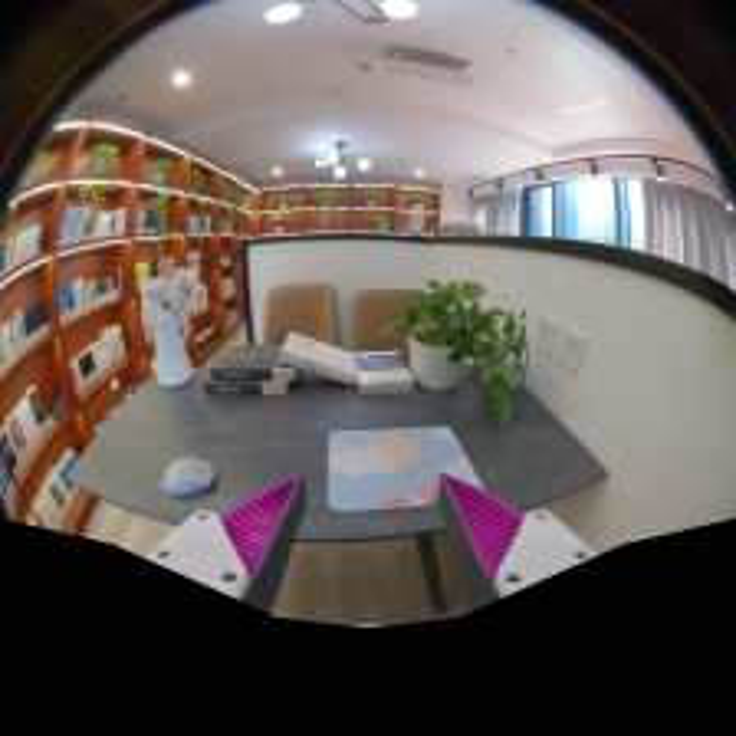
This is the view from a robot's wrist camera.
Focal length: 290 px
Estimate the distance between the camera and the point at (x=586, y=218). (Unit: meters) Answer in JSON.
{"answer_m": 2.02}
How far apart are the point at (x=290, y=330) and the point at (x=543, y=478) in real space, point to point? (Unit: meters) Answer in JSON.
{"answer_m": 1.43}
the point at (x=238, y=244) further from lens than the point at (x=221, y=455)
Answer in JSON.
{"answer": true}
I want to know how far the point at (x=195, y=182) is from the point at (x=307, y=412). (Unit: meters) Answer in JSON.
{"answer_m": 2.92}
